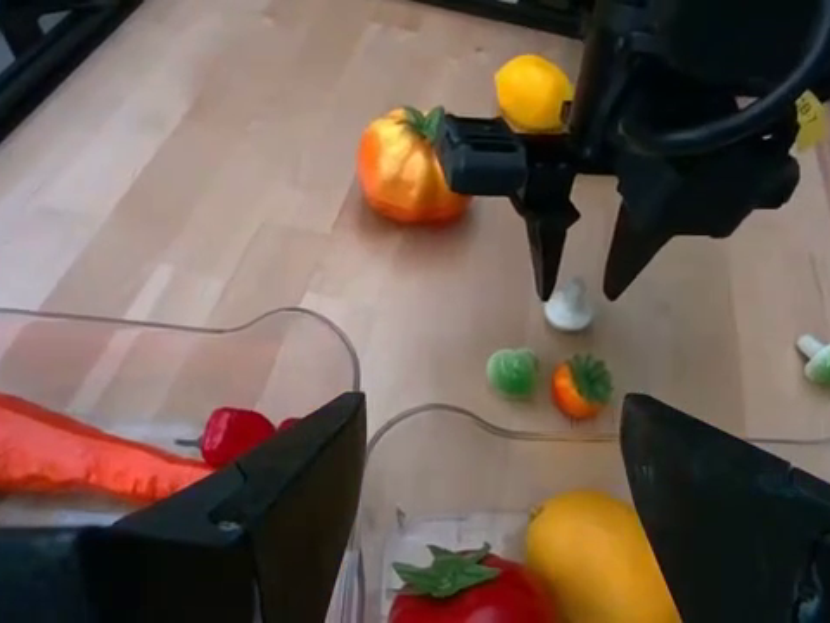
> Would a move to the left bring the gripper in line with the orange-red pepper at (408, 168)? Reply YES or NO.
YES
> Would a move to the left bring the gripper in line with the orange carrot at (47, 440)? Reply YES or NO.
YES
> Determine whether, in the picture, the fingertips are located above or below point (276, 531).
In the picture, the fingertips are above point (276, 531).
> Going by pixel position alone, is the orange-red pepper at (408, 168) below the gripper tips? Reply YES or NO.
NO.
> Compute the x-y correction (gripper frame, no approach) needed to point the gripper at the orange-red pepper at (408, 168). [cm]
Shift 3.6 cm to the left and 2.4 cm up.
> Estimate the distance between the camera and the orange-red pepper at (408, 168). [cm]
34.4 cm from the camera.
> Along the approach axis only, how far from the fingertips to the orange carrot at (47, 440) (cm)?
Something like 11.7 cm.
